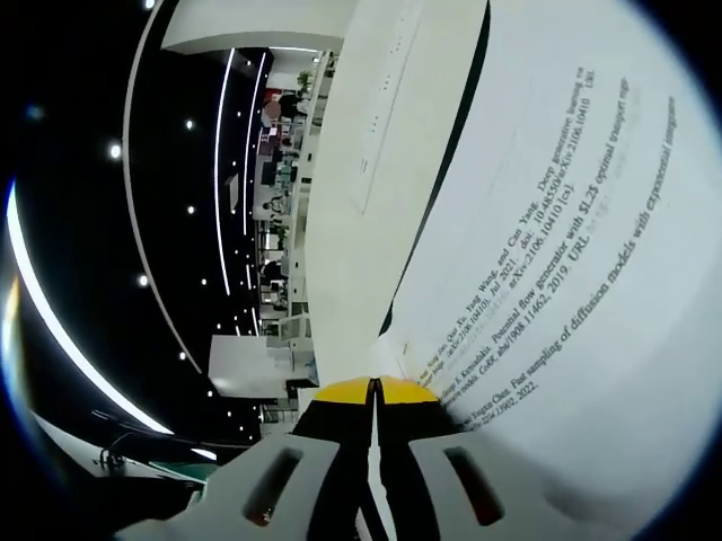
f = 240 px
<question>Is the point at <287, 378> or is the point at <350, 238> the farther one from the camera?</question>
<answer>the point at <287, 378></answer>
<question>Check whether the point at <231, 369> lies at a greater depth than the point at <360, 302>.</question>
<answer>yes</answer>
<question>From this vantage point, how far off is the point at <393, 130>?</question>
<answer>6.9 inches</answer>
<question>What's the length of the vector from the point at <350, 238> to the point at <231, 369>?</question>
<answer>175.2 inches</answer>
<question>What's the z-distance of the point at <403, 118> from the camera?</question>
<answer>6.2 inches</answer>
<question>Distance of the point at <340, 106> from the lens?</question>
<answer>16.0 inches</answer>
